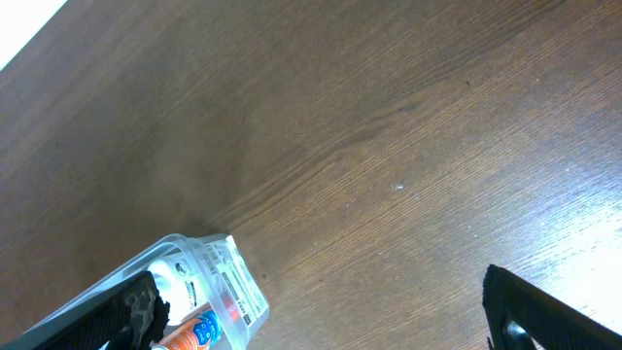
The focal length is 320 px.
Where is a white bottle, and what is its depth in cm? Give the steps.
Pixel: (171, 268)
Edges: (168, 256), (190, 315)
Span in pixels = sqrt((190 - 168)^2 + (315 - 256)^2) = 63 px
Real span ≈ 5.8 cm
Depth = focal length * real span / span in pixels = 320 * 5.8 / 63 = 29.5 cm
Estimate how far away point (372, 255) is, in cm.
33.6
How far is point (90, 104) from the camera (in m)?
0.442
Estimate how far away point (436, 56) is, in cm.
32.5
